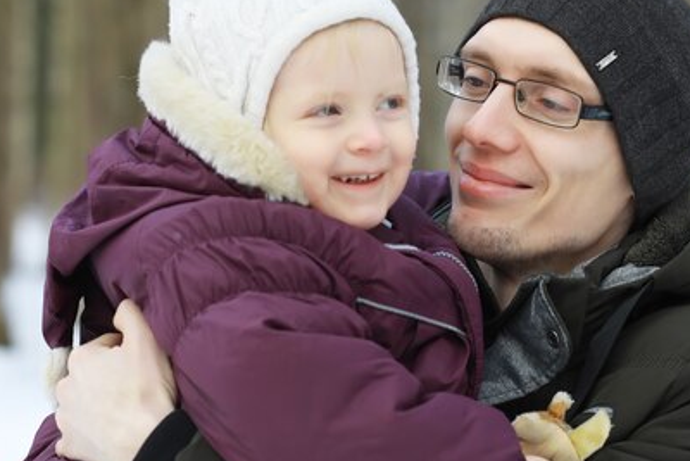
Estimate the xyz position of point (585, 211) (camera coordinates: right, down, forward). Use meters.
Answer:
(0.54, -0.04, 2.90)

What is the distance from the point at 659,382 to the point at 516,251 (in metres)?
0.61

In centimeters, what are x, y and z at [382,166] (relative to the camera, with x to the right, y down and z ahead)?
(7, -11, 230)

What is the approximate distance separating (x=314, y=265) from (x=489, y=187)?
94 centimetres

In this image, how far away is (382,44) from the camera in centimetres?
229

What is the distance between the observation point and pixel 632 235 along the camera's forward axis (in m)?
2.73

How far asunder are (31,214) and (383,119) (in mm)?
33193

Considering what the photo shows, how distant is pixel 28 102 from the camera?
24.0m

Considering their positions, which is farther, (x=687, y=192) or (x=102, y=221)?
(x=687, y=192)

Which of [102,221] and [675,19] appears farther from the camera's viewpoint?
[675,19]

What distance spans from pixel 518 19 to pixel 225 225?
3.68ft

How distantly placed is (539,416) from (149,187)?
2.55 feet

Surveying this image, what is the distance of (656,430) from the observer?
7.39ft

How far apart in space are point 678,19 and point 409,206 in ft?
2.57

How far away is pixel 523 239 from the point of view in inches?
114

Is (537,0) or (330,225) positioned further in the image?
(537,0)

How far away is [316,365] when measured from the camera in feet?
6.06

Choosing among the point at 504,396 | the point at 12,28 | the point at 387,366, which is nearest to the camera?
the point at 387,366

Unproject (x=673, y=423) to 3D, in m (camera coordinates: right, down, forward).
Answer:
(0.58, 0.34, 2.26)

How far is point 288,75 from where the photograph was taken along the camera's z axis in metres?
2.20

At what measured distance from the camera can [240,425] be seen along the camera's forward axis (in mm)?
1856

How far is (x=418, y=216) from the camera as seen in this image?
100 inches

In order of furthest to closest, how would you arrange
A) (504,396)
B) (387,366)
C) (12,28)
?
(12,28) > (504,396) > (387,366)
